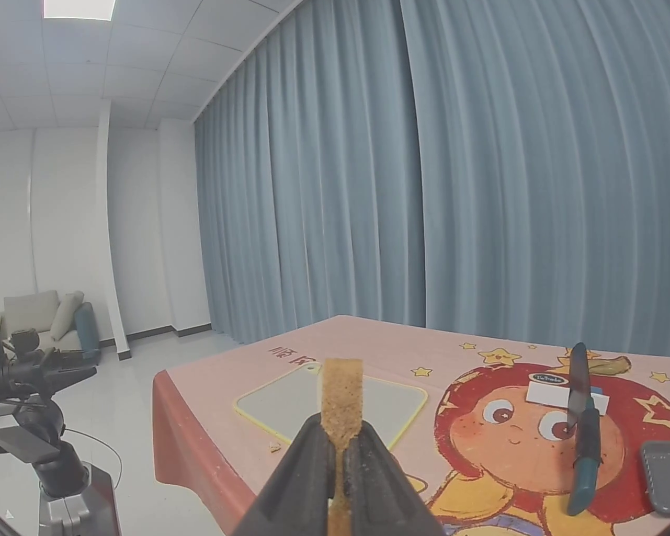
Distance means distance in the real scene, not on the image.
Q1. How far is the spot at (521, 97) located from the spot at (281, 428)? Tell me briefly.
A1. approx 1.25 m

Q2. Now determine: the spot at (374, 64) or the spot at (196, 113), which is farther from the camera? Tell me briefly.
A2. My answer is the spot at (196, 113).

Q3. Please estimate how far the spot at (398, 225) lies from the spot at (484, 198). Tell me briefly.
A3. It comes to 0.41 m.

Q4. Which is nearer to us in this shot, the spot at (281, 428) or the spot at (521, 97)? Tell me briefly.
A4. Looks like the spot at (281, 428).

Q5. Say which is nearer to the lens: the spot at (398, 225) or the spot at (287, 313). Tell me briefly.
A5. the spot at (398, 225)

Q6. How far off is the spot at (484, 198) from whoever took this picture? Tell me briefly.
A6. About 0.98 m from the camera.

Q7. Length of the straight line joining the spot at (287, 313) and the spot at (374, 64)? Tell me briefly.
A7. I get 1.75 m.

